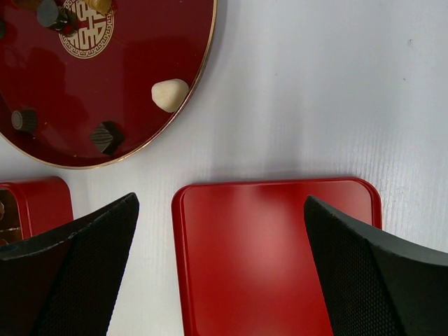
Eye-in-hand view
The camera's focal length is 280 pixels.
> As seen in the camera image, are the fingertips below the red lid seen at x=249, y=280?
No.
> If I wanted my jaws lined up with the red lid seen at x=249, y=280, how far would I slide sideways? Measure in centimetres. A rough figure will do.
3 centimetres right.
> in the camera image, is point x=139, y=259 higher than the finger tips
No.
